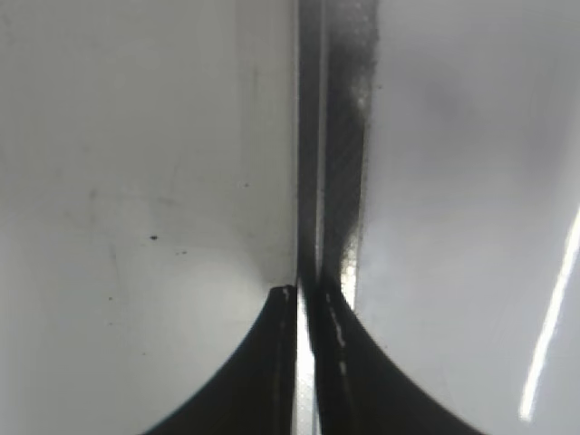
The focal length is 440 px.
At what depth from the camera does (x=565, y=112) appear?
0.346 feet

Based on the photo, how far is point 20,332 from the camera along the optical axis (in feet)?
0.410

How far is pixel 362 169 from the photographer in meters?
0.110

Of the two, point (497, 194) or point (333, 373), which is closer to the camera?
point (333, 373)

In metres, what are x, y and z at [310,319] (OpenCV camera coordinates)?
(0.006, 0.034, 0.129)

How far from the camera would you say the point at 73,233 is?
0.113 meters

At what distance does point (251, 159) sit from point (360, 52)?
35 millimetres

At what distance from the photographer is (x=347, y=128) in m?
0.106

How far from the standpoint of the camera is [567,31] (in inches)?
3.82

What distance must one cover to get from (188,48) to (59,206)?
0.051 meters

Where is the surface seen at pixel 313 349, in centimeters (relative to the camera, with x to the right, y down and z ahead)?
(0.7, 4.4, 13.3)

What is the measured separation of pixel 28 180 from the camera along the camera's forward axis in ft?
0.352

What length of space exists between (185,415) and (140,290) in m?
0.060

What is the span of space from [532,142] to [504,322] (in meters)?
0.053

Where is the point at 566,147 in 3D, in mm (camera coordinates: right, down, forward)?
(67, -13, 109)

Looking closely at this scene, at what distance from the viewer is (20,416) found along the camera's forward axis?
0.137 metres

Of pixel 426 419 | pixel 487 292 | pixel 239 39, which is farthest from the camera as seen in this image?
pixel 487 292

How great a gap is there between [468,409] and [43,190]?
0.457 feet

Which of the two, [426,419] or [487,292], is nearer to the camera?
[426,419]

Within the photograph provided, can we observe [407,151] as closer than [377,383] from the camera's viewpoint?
No

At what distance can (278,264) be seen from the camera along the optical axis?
0.120 metres

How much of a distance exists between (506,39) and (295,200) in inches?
2.35

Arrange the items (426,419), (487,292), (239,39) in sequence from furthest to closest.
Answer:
(487,292) → (239,39) → (426,419)
